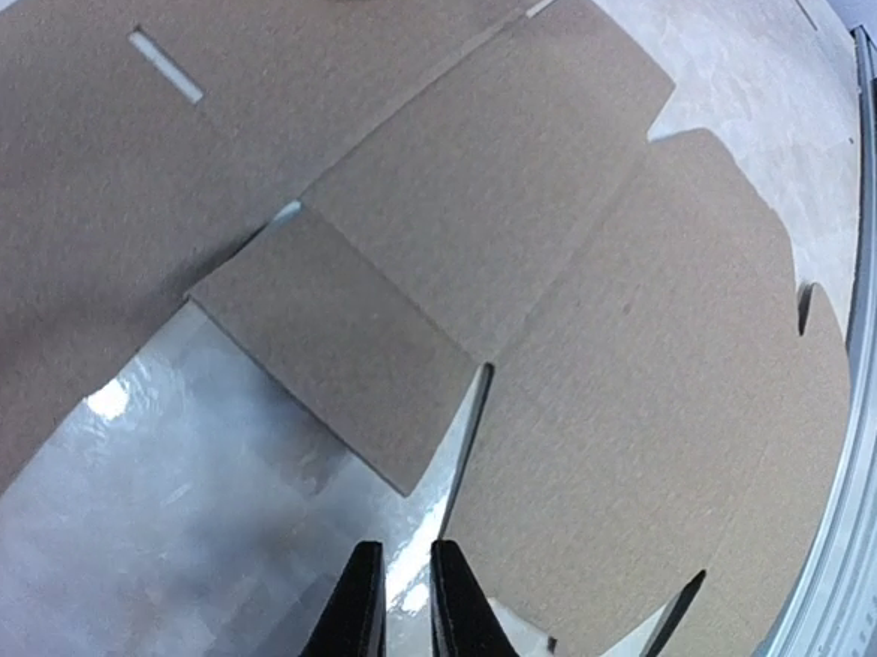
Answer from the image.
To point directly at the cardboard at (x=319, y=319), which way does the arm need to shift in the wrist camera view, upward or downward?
up

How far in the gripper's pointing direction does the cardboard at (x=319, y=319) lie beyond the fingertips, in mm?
40 mm

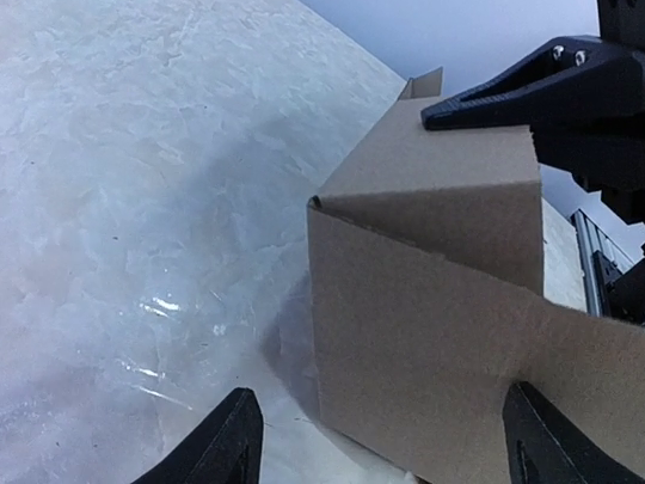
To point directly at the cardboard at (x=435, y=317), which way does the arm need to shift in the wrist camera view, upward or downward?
up

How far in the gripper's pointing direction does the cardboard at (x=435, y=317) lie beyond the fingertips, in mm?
21 mm

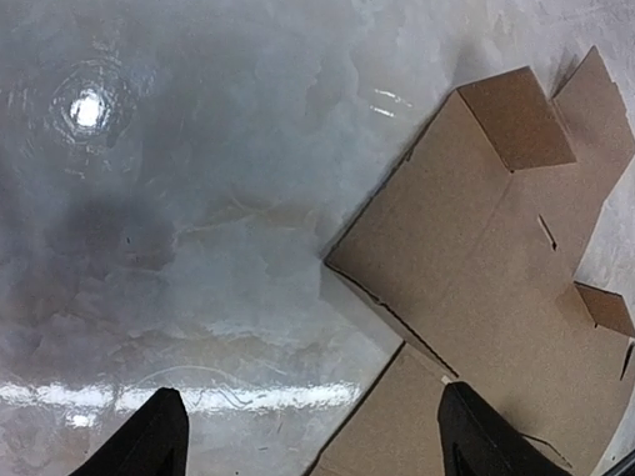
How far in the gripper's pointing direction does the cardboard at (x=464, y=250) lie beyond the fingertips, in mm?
106 mm

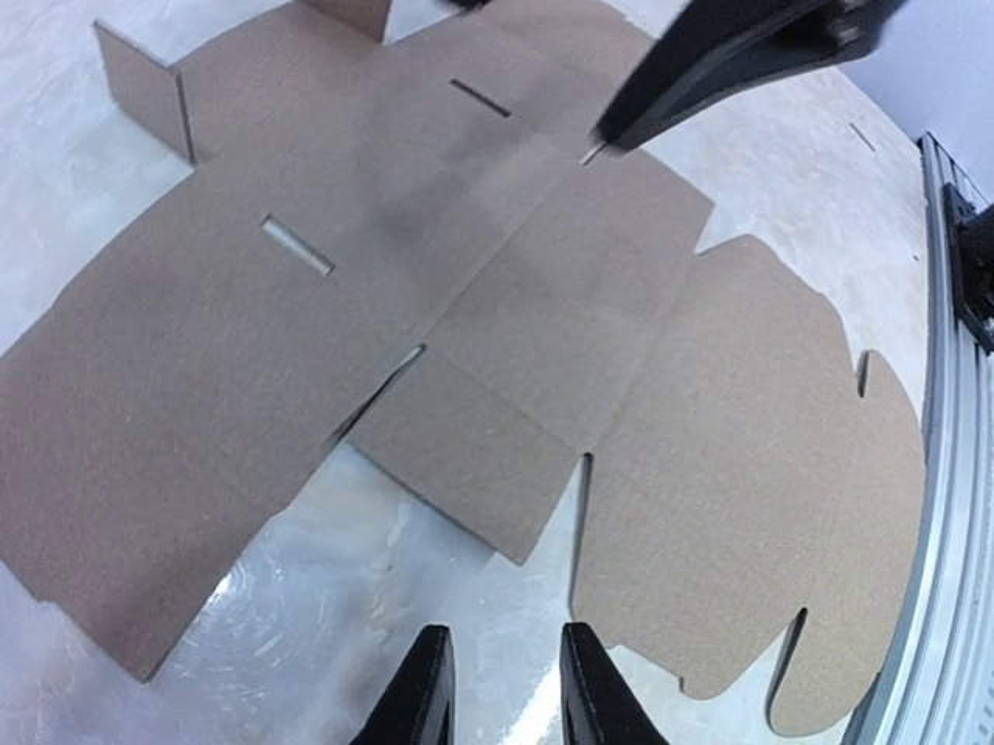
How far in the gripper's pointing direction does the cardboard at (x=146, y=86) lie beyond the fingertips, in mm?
113 mm

